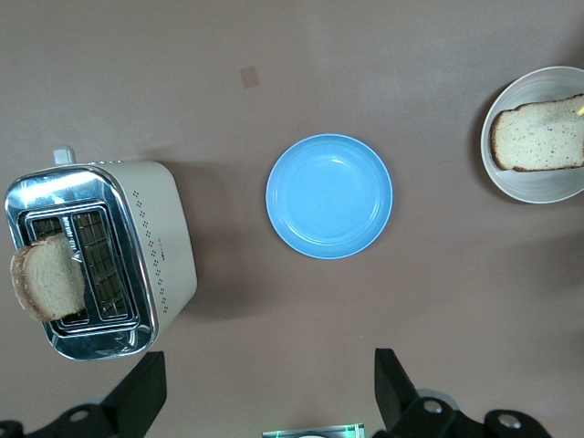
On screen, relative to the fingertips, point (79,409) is lower.
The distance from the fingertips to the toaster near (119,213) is 13.0 in.
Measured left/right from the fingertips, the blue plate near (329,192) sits 2.6 in right.
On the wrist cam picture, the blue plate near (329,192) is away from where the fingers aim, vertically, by 3.0 in up.
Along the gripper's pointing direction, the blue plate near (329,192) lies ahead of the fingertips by 16.4 in.
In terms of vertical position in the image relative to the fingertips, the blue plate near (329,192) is further up.
